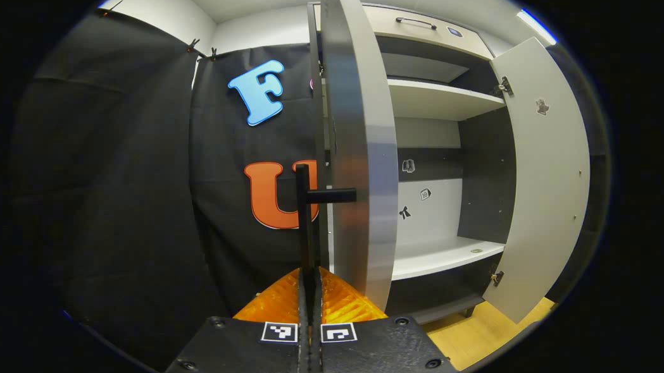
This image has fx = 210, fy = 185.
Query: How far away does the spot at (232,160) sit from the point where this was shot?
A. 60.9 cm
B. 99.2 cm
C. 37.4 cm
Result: A
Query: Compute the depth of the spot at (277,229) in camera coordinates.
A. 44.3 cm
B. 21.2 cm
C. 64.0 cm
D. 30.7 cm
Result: C
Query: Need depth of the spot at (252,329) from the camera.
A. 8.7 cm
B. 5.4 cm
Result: B
